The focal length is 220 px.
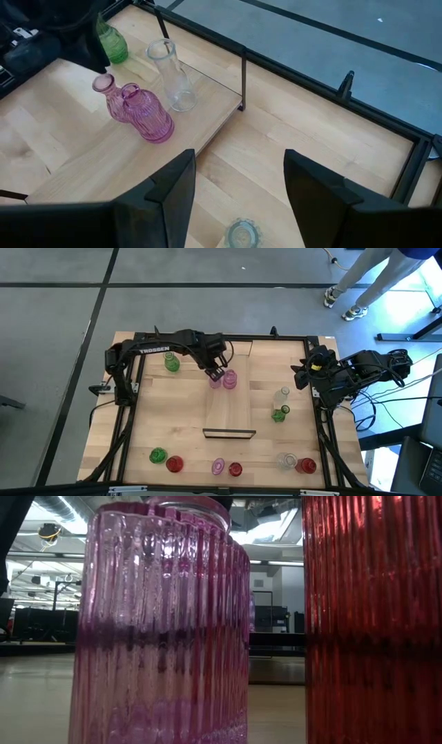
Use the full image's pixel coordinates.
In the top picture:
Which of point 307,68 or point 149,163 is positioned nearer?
point 149,163

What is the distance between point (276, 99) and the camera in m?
0.500

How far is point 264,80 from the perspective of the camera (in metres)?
0.526

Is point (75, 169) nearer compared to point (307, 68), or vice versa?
point (75, 169)

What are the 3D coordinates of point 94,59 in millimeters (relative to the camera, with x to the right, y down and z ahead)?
(-187, -95, 332)

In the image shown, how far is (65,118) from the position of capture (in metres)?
0.532

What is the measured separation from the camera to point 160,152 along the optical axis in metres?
0.420

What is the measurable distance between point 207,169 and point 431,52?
1912 mm

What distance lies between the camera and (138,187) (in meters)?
0.068

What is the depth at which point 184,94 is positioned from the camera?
1.484ft

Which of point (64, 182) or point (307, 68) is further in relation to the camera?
point (307, 68)

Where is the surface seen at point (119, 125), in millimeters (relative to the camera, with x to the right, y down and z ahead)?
(-203, 5, 456)

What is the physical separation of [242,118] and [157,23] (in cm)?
41.3

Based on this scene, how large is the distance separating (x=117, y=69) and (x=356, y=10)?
1971 mm

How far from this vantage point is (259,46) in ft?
5.572

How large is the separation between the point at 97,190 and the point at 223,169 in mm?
230

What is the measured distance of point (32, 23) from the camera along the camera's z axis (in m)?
0.274
